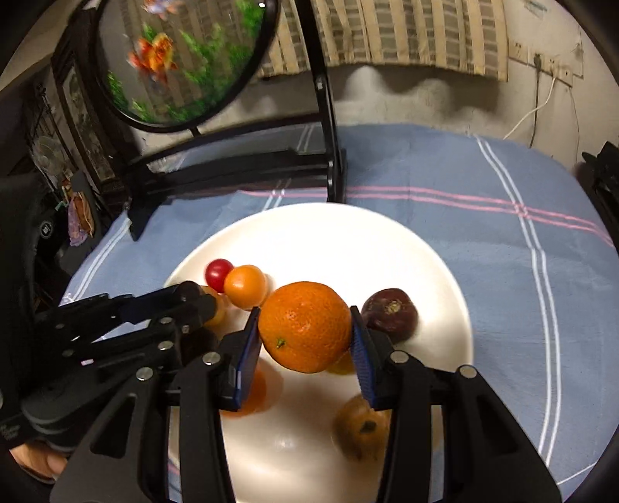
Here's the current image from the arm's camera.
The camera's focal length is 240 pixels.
the large orange seen at [306, 327], width
[mm] -> 40
Camera-to-pale stem scar seen at [392, 305] range in mm? -> 151
How far away does the brownish-orange fruit seen at [362, 430] sit from the point where this was shot in mm? -> 98
